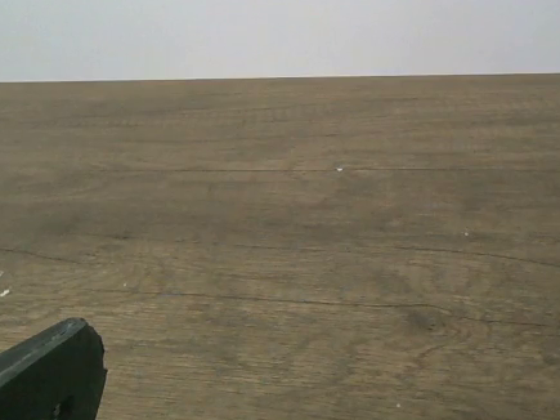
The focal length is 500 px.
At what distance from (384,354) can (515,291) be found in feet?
0.259

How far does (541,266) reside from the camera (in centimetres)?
26.2

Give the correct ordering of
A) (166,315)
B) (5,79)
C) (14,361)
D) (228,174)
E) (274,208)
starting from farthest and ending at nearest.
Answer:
1. (5,79)
2. (228,174)
3. (274,208)
4. (166,315)
5. (14,361)

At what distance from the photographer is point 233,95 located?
1.565ft

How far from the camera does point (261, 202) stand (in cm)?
33.7

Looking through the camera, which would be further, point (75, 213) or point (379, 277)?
point (75, 213)

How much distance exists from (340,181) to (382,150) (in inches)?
2.01

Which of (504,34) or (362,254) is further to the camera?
(504,34)

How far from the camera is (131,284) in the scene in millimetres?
290

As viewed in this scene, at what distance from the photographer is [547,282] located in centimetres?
25.3

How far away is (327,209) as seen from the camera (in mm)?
323

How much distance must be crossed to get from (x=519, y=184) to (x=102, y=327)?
26.4 centimetres

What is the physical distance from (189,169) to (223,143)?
4.0 cm

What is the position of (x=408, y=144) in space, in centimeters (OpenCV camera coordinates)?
(9.8, -5.0, 37.4)

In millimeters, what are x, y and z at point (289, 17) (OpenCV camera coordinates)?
(9, -183, 465)

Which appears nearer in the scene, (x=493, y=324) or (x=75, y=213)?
(x=493, y=324)

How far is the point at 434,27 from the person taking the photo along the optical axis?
0.446 m

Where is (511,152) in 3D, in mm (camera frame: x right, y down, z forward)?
(170, -42, 351)

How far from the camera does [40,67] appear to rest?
547 mm

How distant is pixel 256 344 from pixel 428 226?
125 millimetres

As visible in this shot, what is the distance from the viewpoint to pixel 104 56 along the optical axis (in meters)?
0.525

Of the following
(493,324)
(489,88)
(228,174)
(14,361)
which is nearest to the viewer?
(14,361)

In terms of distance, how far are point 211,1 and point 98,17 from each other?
119 millimetres
